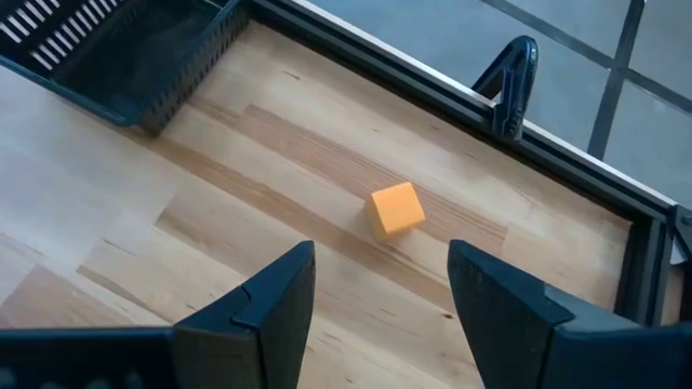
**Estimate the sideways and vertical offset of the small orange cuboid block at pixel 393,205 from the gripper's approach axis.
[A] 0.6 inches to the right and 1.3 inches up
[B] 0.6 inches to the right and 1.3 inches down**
[B]

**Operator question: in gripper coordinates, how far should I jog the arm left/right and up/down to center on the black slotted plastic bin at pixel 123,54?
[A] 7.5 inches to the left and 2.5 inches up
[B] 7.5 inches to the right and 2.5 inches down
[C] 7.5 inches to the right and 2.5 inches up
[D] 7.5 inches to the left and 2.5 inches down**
[A]

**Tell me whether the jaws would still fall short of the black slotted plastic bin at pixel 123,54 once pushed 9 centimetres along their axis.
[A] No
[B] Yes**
[B]

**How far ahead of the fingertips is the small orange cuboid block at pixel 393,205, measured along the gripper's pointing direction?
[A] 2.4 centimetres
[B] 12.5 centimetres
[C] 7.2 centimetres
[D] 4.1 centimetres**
[B]

